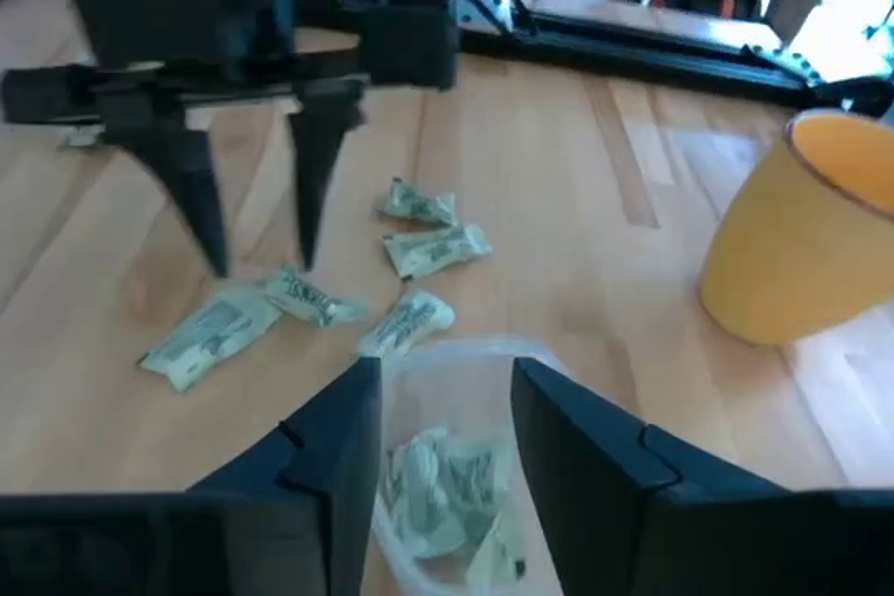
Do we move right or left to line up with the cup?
right
